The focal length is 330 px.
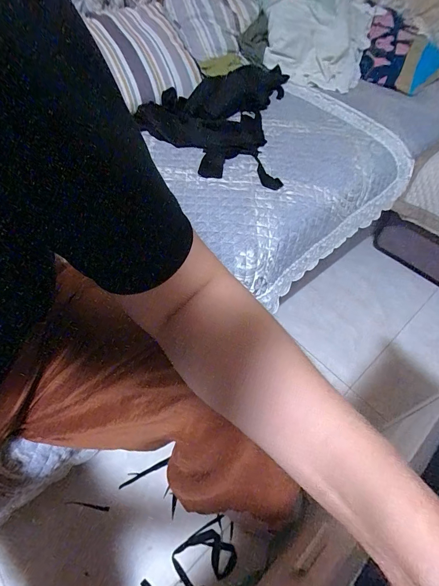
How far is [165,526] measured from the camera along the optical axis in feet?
2.14

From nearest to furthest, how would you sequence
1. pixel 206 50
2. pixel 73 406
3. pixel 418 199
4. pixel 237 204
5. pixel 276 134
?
pixel 73 406
pixel 237 204
pixel 276 134
pixel 418 199
pixel 206 50

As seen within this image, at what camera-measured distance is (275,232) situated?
62.4 cm

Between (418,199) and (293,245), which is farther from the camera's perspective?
(418,199)

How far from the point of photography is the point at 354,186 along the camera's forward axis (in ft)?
2.42

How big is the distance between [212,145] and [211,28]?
0.51m

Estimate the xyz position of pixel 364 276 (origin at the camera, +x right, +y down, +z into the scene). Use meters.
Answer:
(0.482, -0.054, 1.088)

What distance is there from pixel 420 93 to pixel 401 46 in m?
0.16

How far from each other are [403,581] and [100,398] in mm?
306

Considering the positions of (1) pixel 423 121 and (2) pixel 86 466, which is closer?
(2) pixel 86 466

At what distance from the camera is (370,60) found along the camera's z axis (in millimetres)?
1051

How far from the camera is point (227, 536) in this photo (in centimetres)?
64.3

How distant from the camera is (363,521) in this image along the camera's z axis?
0.18 metres

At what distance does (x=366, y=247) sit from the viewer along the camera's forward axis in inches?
45.16

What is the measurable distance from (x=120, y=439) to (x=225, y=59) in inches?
41.53

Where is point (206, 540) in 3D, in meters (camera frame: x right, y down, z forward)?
(-0.026, 0.483, 0.639)

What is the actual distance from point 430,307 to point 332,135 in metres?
0.62

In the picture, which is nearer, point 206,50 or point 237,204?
point 237,204

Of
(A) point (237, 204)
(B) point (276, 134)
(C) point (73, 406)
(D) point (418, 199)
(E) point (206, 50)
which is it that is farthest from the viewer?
(E) point (206, 50)

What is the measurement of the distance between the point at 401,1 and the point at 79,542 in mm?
1758

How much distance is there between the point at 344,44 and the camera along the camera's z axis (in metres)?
0.97

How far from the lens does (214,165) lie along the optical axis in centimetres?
70.6

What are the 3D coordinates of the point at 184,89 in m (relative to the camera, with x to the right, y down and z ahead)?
(-0.088, -0.502, 0.807)
